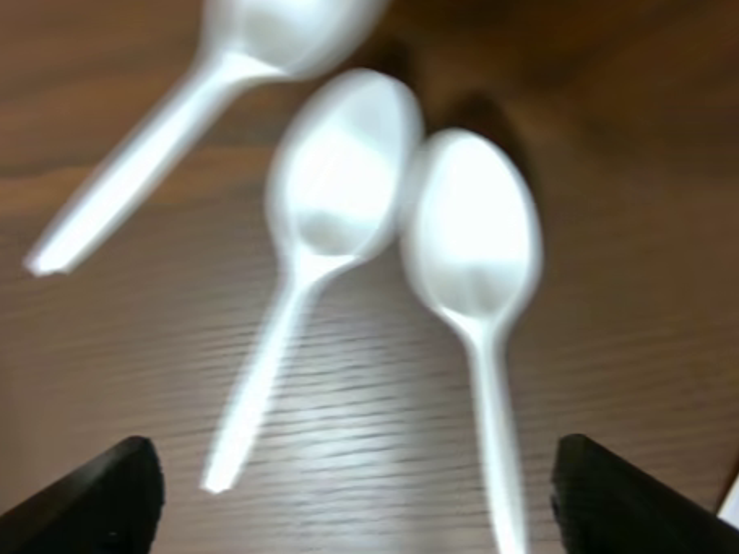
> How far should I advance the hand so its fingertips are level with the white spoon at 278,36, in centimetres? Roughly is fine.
about 10 cm
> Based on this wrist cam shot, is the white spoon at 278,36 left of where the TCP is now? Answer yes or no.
yes
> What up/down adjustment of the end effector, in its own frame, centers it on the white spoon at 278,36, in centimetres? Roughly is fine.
up: 7 cm
